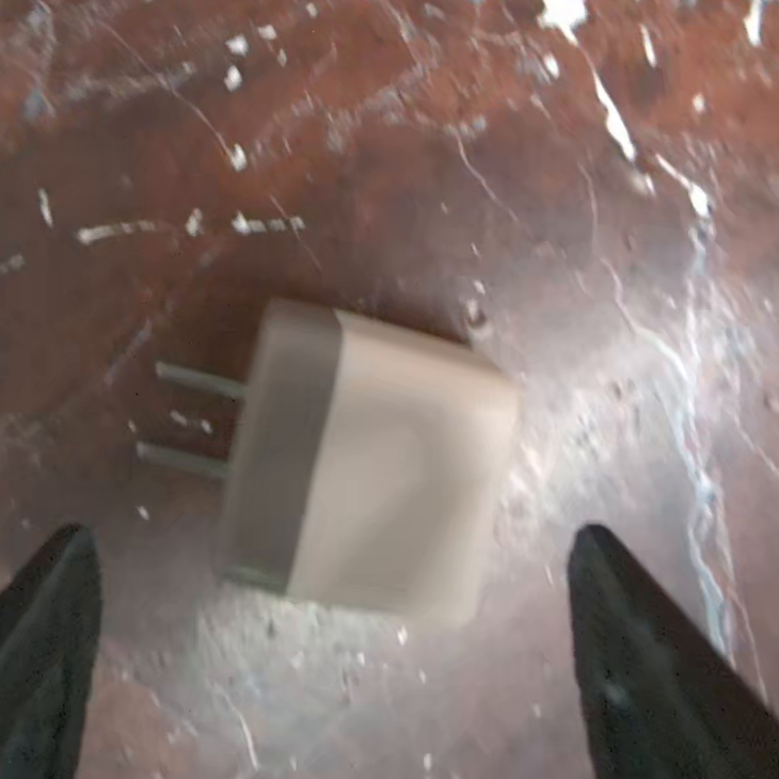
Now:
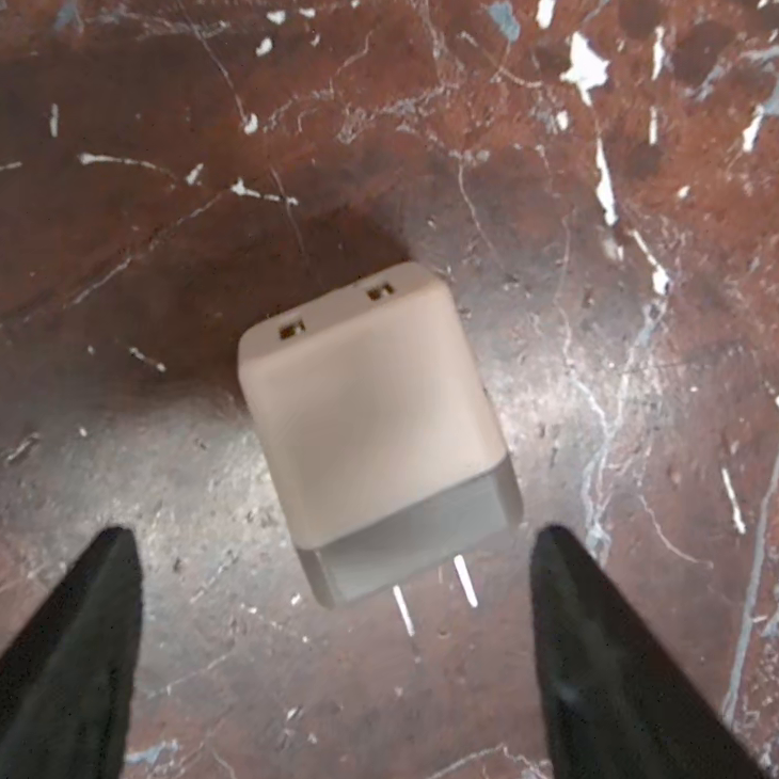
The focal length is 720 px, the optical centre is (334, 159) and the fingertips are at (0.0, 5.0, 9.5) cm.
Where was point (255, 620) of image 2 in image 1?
[366, 668]
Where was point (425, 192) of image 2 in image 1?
[429, 177]
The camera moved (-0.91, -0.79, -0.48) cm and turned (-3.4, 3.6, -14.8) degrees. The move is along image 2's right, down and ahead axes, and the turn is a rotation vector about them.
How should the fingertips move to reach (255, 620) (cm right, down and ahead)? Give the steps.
In image 1: (366, 668)
Lens distortion: small, but non-square pixels can throw off triangulation
Depth by eye ≈ 15.1 cm
Right of the camera ≈ -1.7 cm
Down from the camera ≈ 9.1 cm
From the fingertips = (right, down, depth) - fingertips = (-1.7, 9.1, 15.1) - (0.0, 5.0, 9.5) = (-1.7, 4.1, 5.6) cm
Between the fingers? no
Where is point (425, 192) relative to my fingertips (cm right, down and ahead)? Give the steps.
In image 1: (429, 177)
Lens distortion: small
Without the rotation = (429, 177) rotated by (3.4, -3.6, 14.8) degrees = (382, 152)
Shift in x = 382 - 425 = -43 px
Pixels from centre = 382 - 334 = 48 px
Depth = (focal length × move right - pixels from centre × move ahead) / shift = (720 × (-0.91) - 48 × (-0.48)) / (-43) = (-655.2 - (-23.04)) / (-43) = -632.16 / (-43) = 14.7 cm
Right of the camera = (x - centre x) × depth / focal length = (425 - 334) × 14.7 / 720 = 1.9 cm
Down from the camera = (y - centre y) × depth / focal length = (192 - 159) × 14.7 / 720 = 0.7 cm
From the fingertips = (right, down, depth) - fingertips = (1.9, 0.7, 14.7) - (0.0, 5.0, 9.5) = (1.9, -4.3, 5.2) cm
Between the fingers? no
